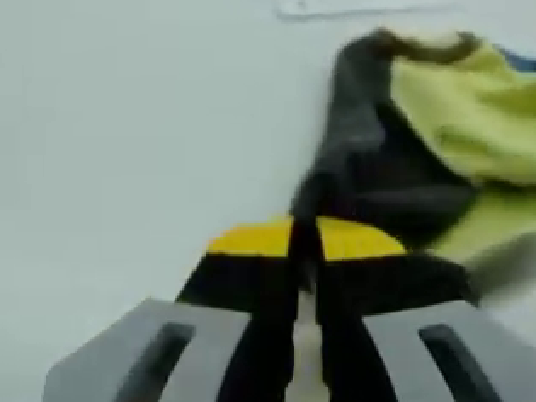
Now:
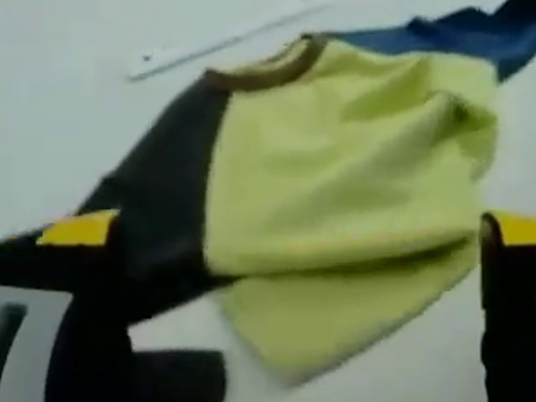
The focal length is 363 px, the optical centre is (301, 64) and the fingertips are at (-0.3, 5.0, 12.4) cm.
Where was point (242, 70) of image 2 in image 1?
[412, 40]
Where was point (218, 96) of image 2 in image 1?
[384, 57]
